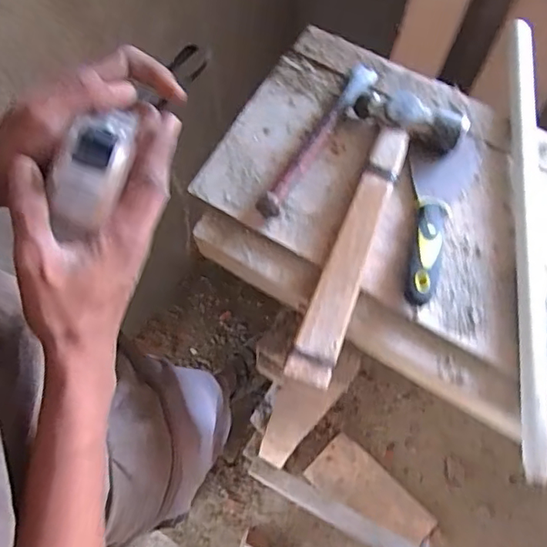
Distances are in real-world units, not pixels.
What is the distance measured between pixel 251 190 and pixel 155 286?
1.095 metres

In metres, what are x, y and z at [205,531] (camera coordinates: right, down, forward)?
(-0.169, 0.641, 1.330)

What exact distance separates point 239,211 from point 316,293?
0.116m

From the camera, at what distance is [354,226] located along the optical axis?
49.0 cm

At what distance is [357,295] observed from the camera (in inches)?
18.44

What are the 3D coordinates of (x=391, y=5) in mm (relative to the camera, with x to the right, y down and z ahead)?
(244, -555, 1109)

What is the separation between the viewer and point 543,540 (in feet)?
4.253

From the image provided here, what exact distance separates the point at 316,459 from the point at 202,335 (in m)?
0.450

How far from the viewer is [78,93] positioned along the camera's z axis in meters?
0.320

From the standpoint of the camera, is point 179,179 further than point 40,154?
Yes

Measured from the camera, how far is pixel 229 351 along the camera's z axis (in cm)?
146.3

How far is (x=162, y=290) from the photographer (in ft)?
5.109

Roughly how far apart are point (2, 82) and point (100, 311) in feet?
1.505

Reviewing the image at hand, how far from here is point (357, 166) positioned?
1.784 feet

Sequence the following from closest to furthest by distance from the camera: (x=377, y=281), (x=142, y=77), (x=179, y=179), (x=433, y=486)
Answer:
(x=142, y=77)
(x=377, y=281)
(x=179, y=179)
(x=433, y=486)

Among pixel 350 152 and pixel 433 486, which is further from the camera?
pixel 433 486

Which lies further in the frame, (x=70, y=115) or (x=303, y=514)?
(x=303, y=514)

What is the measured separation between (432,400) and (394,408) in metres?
0.109

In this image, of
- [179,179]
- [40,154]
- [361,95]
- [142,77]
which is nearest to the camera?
[40,154]

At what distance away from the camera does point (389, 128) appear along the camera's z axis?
527 millimetres

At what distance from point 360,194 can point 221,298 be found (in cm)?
107.6

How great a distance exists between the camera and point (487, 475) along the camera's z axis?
1.370 m

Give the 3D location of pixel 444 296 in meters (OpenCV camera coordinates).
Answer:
(0.154, 0.020, 0.482)
